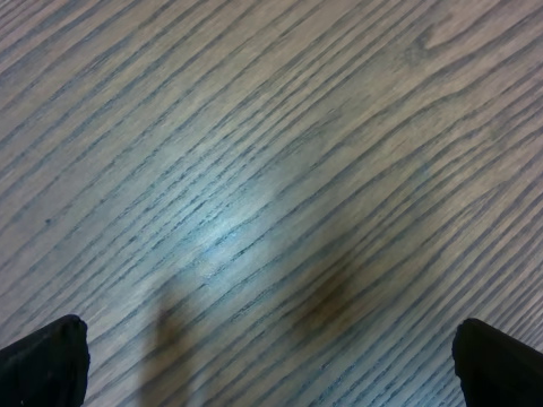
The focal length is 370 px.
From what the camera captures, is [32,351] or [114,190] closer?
[32,351]

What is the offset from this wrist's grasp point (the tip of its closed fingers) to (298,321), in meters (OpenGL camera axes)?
(0.009, -0.013, -0.052)

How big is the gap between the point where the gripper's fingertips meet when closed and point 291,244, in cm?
5.9

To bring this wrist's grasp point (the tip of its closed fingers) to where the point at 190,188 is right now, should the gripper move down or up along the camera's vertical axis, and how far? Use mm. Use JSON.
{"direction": "up", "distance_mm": 41}

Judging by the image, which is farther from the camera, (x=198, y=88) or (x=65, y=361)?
(x=198, y=88)

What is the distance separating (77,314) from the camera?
149 millimetres

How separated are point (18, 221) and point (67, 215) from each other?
0.021m

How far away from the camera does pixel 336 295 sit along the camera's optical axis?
14.8cm

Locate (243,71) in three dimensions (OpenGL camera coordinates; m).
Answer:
(-0.012, 0.058, -0.162)

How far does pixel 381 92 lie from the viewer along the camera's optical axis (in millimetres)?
160

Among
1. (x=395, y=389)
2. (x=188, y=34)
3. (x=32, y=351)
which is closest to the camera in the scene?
(x=32, y=351)

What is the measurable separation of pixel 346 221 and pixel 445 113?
0.212ft

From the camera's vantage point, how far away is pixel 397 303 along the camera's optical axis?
147mm

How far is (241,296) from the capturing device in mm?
149

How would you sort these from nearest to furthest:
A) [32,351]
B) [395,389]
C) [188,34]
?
[32,351]
[395,389]
[188,34]

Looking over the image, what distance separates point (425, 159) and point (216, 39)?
107mm

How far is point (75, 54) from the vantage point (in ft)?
0.540

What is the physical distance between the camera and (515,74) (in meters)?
0.160

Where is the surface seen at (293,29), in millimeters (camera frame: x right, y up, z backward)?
(10, 78, -165)

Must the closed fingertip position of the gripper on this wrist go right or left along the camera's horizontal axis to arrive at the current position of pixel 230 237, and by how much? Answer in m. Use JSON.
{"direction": "left", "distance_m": 0.019}

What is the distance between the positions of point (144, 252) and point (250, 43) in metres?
0.102

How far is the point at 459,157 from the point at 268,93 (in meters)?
0.087

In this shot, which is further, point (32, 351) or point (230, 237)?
point (230, 237)

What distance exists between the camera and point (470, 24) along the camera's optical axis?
0.536ft

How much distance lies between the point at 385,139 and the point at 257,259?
2.94 inches

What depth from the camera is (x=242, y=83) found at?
0.161 m

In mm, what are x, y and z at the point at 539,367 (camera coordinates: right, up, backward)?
(49, -30, -66)
